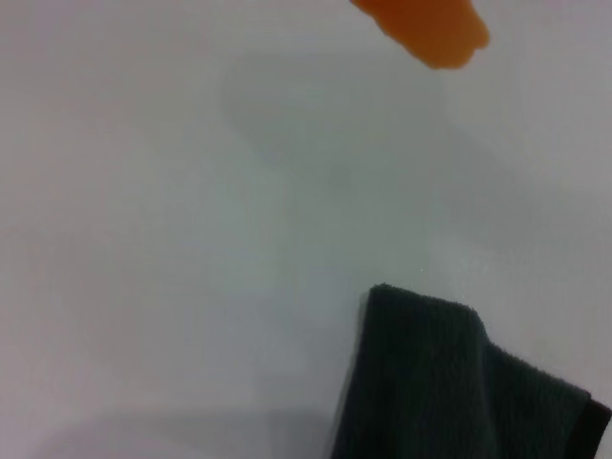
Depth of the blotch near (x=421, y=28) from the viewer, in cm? around 28.5 centimetres
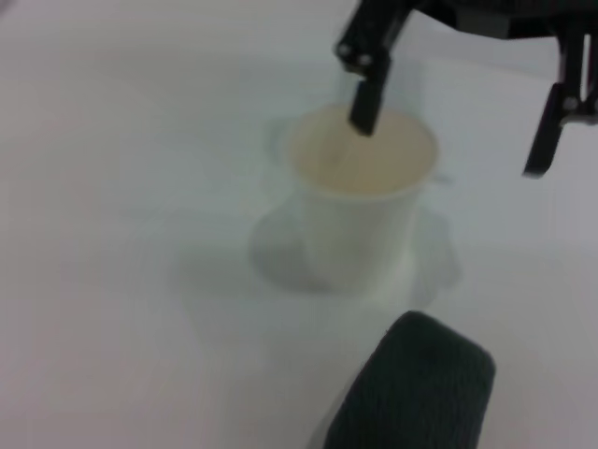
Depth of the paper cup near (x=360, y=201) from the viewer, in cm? around 23.1 centimetres
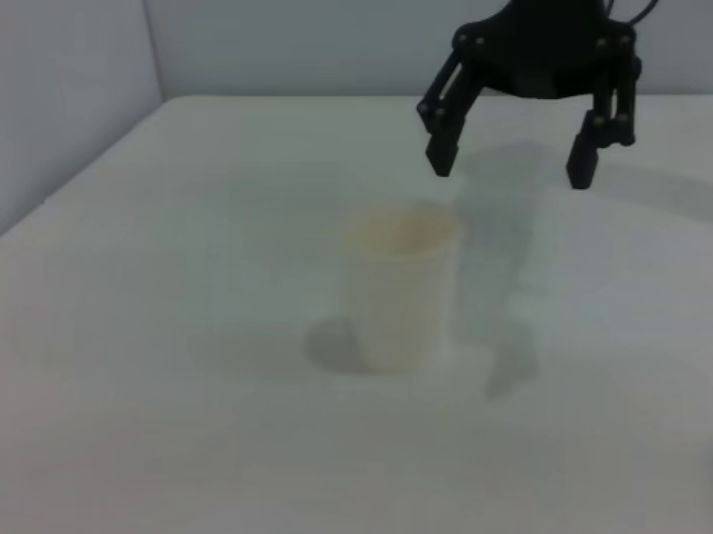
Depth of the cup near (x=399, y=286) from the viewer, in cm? around 48.1 centimetres
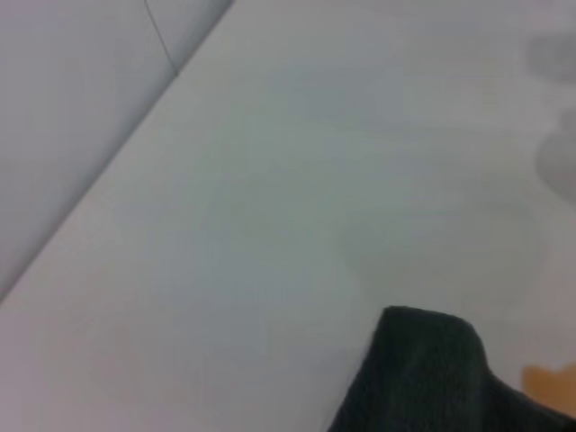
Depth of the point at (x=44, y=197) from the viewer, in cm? around 36.3 centimetres
